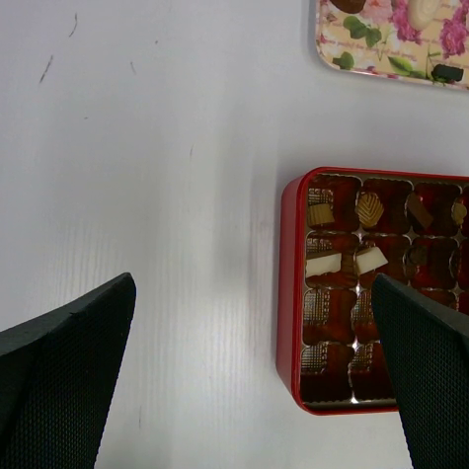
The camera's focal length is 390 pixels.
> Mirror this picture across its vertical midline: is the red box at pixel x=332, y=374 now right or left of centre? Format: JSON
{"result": "left"}
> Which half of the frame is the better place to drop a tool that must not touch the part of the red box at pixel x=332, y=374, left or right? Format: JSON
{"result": "left"}
